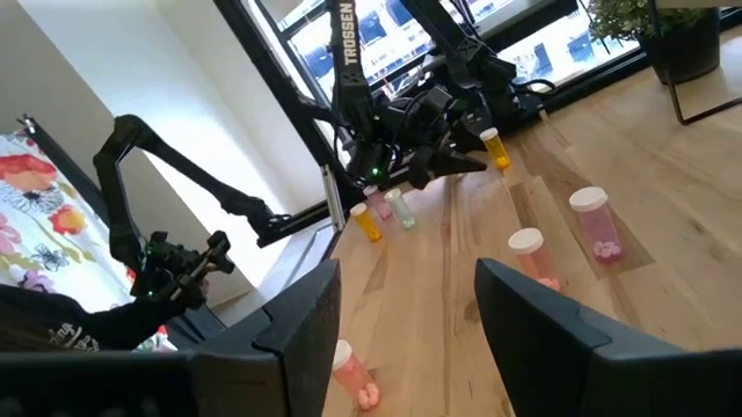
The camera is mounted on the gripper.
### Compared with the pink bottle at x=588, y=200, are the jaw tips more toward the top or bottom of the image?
bottom

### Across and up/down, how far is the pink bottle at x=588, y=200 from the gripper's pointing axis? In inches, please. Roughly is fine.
right 6 inches and down 2 inches

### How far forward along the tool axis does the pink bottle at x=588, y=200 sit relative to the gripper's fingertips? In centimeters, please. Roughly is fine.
19 centimeters

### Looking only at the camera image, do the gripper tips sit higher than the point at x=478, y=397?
yes

